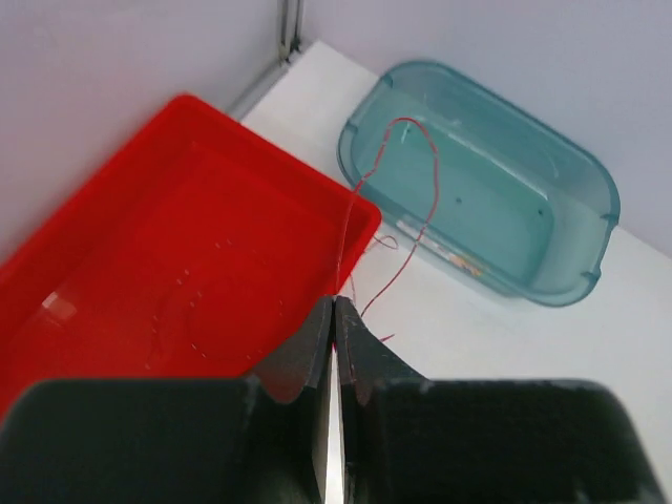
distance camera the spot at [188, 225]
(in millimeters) ~521 millimetres
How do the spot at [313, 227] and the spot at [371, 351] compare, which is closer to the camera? the spot at [371, 351]
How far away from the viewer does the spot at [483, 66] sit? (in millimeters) ~545 millimetres
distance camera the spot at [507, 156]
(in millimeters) ~613 millimetres
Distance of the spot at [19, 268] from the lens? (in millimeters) ~414 millimetres
